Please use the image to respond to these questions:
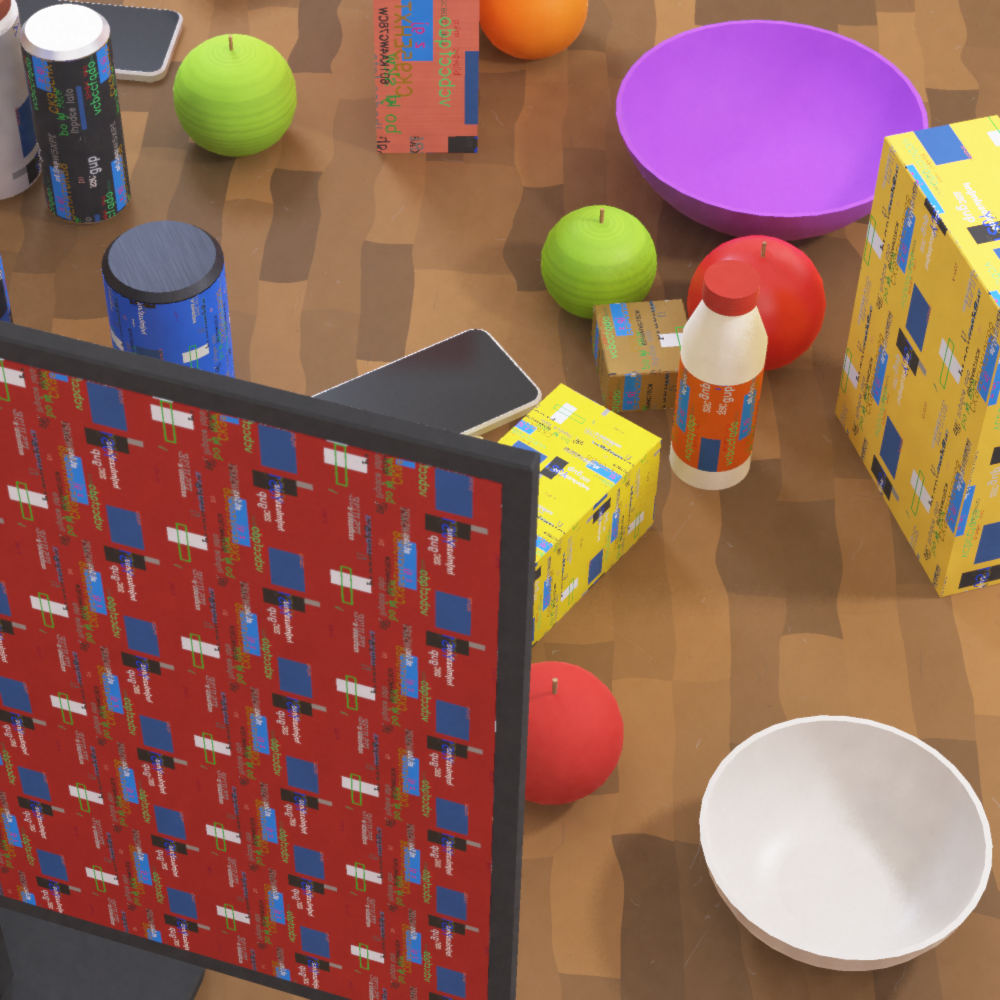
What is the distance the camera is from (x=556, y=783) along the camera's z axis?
113.5 centimetres

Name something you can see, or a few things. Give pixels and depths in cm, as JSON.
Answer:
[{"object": "can", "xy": [76, 113], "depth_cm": 139.3}]

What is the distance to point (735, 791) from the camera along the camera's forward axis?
3.750 ft

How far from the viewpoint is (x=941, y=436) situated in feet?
4.008

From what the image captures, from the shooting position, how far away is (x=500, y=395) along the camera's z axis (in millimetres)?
1356

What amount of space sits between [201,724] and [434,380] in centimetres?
56.4

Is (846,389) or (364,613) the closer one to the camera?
(364,613)

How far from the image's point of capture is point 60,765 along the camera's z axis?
874mm

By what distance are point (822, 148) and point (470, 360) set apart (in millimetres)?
304

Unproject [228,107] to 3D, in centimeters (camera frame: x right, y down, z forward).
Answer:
(-16.9, -24.5, 145.7)

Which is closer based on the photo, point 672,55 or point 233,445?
point 233,445

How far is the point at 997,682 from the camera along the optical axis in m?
1.232

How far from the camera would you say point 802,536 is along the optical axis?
1.298 metres

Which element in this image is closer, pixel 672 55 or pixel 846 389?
pixel 846 389

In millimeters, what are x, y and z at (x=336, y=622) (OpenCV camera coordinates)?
(-53, 40, 755)

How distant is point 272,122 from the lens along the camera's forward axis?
1.472 m

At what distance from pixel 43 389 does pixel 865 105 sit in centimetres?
90.1

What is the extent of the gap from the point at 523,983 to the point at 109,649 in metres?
0.376
